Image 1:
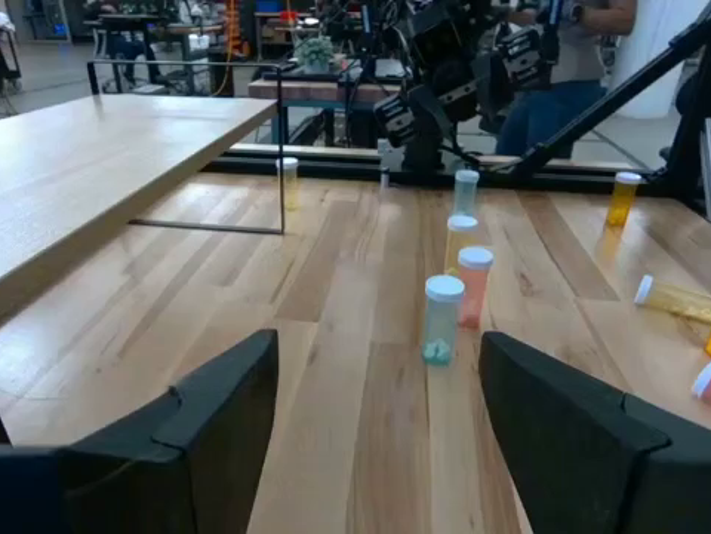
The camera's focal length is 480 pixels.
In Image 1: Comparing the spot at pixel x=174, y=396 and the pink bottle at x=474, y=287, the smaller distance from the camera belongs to the spot at pixel x=174, y=396.
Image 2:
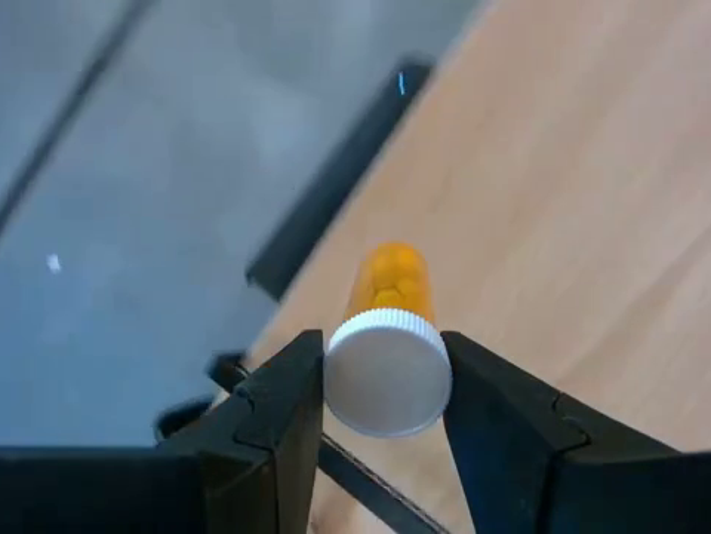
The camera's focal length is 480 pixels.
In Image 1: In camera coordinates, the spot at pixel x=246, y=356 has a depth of 9 centimeters.
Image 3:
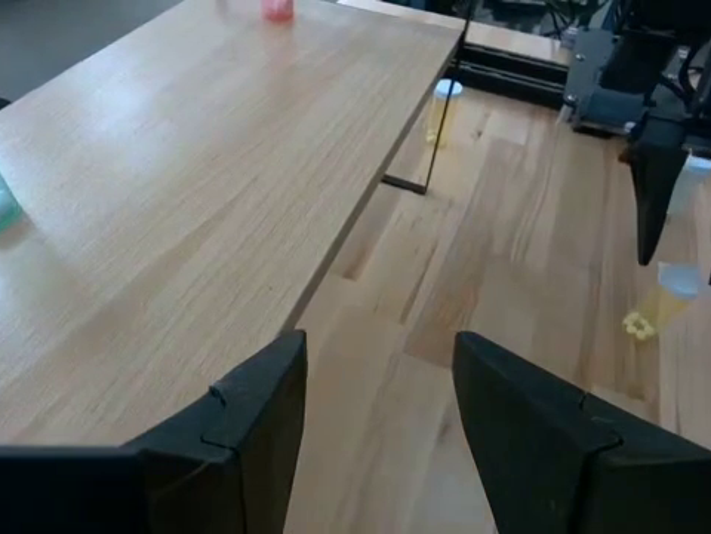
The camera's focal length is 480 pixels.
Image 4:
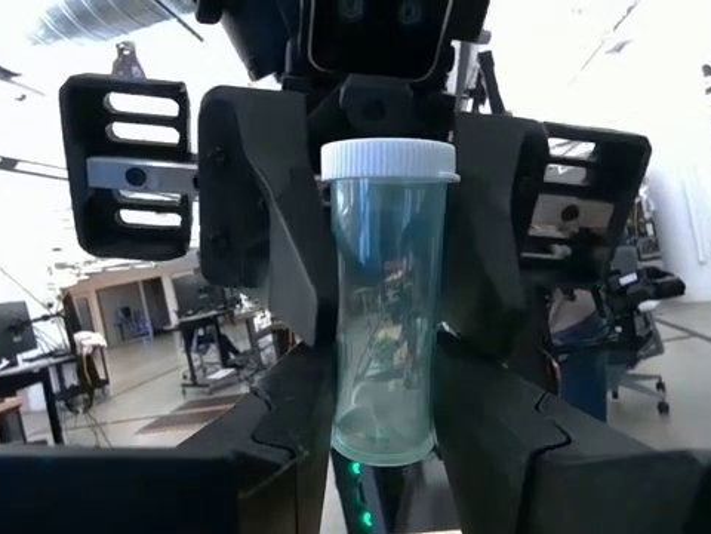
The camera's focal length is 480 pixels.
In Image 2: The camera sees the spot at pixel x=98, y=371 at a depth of 142 centimeters.
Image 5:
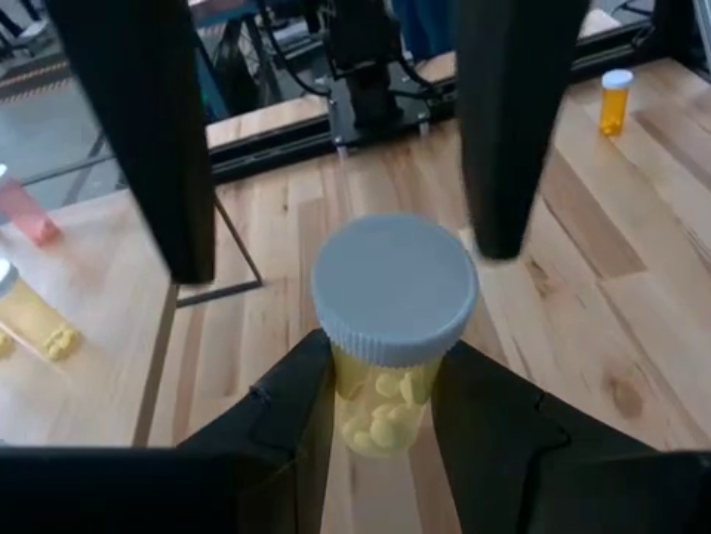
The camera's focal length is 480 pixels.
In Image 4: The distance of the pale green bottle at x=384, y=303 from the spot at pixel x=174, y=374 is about 611 centimeters.
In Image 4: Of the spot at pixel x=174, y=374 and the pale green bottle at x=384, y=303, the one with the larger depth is the spot at pixel x=174, y=374.
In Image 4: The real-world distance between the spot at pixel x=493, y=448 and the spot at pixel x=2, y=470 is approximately 6 centimeters.
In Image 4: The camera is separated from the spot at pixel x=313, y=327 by 9 centimeters.
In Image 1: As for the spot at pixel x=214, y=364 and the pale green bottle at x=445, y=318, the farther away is the pale green bottle at x=445, y=318.
